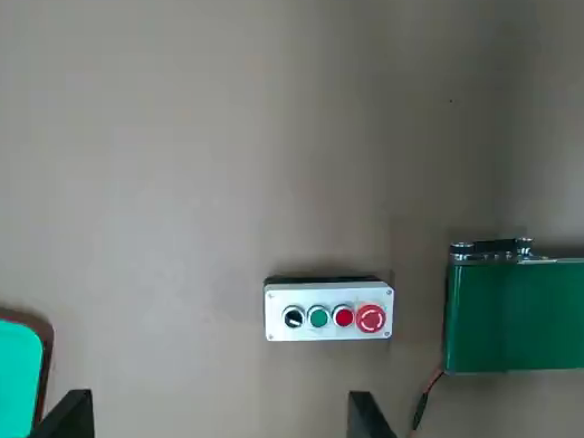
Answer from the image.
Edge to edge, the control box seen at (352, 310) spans 7.9 centimetres.
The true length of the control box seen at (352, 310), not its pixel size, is 17.0 centimetres.
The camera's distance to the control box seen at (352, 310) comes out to 56.8 centimetres.
